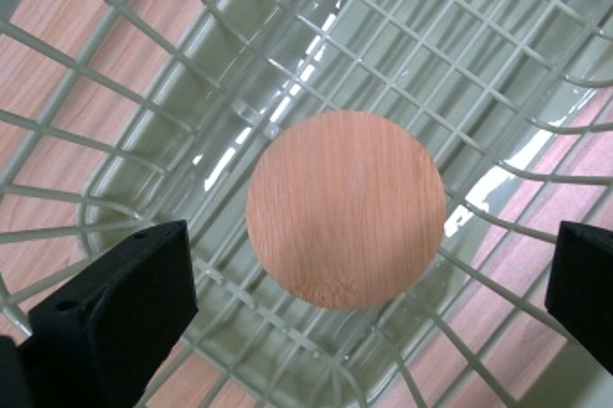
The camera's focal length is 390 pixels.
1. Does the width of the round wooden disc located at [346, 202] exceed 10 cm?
no
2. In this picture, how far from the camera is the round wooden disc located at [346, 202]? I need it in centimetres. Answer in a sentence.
The round wooden disc located at [346, 202] sits about 13.3 cm away.
